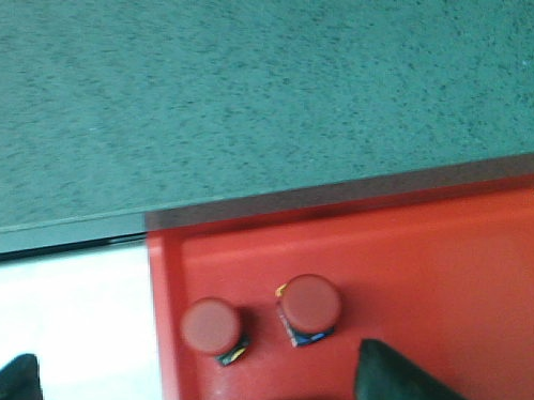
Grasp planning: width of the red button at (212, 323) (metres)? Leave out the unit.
0.037

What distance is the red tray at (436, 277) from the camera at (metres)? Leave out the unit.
0.393

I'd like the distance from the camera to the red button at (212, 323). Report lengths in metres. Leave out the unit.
0.327

